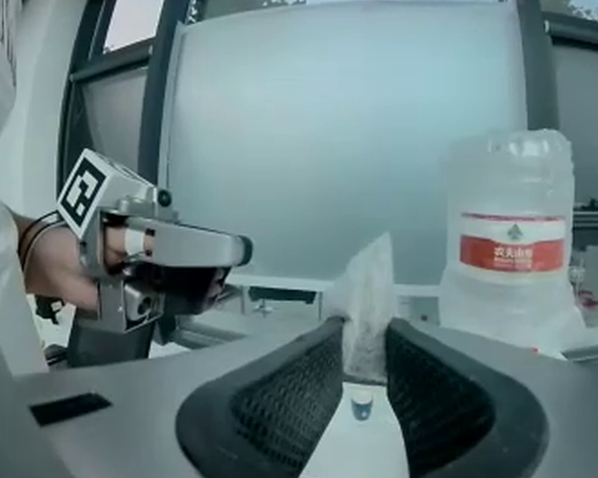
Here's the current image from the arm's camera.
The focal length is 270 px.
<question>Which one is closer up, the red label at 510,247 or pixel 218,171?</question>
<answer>The red label at 510,247.</answer>
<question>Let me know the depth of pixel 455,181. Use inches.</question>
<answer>18.1 inches.</answer>
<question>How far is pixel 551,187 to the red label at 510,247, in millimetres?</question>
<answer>128 millimetres.</answer>
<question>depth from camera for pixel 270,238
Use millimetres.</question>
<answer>1211 millimetres.</answer>
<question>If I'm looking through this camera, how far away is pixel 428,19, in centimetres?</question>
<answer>78.8 centimetres.</answer>
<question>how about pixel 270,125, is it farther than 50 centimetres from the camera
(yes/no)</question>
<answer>Yes.</answer>
